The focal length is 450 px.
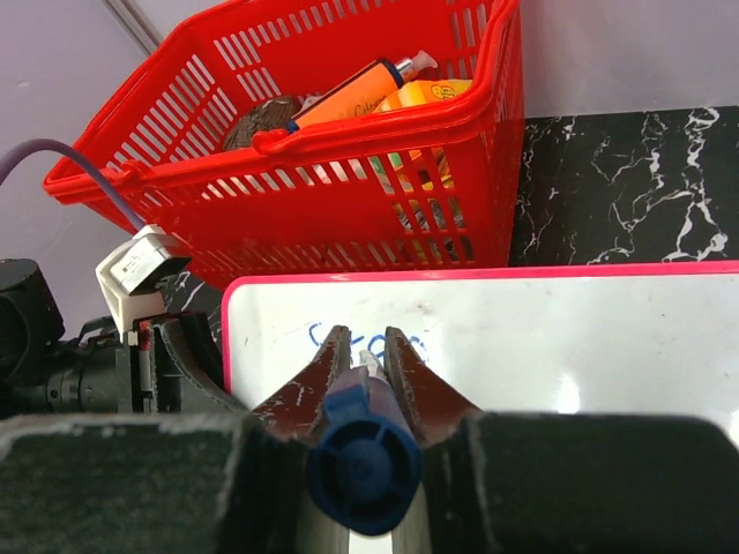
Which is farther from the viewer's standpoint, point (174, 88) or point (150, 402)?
point (174, 88)

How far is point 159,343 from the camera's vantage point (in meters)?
0.301

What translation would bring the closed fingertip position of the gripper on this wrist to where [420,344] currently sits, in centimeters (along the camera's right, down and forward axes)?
(2.9, 1.7, 11.1)

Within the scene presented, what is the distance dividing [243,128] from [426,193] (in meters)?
0.338

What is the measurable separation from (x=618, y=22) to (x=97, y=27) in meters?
0.701

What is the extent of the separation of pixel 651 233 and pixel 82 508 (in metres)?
0.488

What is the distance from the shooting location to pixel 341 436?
0.218 ft

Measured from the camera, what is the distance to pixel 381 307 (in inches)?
10.81

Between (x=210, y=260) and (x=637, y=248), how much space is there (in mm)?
446

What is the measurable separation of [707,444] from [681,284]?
0.668 ft

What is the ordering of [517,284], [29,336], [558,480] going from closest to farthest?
[558,480] < [517,284] < [29,336]

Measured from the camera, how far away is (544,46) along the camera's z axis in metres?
0.505

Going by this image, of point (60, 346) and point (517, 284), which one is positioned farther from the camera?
point (60, 346)

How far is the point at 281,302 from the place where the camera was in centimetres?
31.0

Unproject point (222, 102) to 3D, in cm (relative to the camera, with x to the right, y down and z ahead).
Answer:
(-21.6, -25.6, 63.9)

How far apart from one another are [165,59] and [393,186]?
1.361 ft

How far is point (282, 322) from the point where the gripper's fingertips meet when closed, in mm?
172

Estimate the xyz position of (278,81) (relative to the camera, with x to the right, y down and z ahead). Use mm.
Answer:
(-130, -274, 615)

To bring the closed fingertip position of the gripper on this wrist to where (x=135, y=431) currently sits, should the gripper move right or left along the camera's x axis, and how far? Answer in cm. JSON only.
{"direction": "left", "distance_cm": 1.6}

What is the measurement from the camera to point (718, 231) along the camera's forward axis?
0.399m

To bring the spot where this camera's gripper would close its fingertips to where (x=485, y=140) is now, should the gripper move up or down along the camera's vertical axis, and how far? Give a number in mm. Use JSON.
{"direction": "up", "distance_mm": 112}

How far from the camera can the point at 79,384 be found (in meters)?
0.304

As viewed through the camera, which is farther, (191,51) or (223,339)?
(191,51)

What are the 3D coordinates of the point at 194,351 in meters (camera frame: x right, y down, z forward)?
(-0.131, 0.051, 0.329)

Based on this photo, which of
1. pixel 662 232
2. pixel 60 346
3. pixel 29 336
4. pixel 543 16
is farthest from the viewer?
pixel 543 16

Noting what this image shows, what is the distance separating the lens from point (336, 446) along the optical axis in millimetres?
67

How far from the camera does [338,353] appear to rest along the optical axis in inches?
4.65
